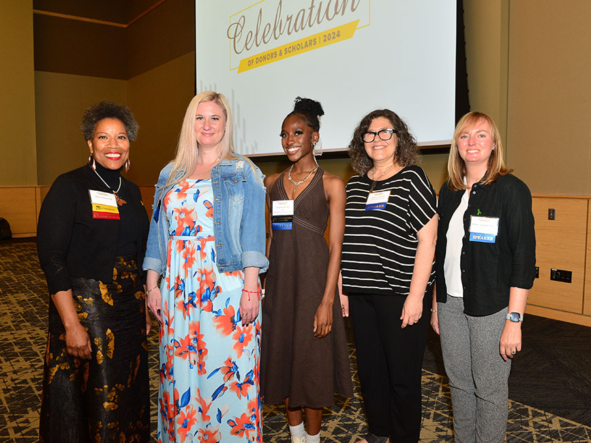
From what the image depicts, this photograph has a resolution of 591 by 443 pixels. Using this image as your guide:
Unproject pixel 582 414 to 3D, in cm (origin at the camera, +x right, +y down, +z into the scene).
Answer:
(149, 100, 251)

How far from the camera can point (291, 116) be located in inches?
82.9

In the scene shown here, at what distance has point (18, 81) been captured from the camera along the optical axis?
1001 centimetres

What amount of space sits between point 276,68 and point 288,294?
4.37 meters

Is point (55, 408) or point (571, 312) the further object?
point (571, 312)

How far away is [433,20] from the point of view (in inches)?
167

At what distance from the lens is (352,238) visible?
1.98 m

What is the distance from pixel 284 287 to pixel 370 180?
1.87 feet

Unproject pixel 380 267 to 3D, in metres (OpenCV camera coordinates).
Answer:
(0.33, 0.18, 1.91)

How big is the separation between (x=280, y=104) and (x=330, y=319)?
429 centimetres

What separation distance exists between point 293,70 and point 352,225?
4.04 m

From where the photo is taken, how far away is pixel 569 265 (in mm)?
4120

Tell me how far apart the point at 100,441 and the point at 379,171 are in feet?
4.76

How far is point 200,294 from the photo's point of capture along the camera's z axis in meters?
1.78

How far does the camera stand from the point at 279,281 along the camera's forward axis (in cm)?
205

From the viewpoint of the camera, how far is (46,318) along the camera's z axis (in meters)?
4.35

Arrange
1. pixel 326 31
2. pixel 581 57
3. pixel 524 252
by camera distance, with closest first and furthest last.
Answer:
pixel 524 252, pixel 581 57, pixel 326 31

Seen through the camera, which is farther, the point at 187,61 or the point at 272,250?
the point at 187,61

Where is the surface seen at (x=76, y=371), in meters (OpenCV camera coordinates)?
(-0.77, 0.53, 1.75)

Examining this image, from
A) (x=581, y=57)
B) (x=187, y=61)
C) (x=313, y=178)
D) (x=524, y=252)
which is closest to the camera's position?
(x=524, y=252)

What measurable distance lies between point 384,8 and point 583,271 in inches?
116

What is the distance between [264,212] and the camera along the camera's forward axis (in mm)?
1863
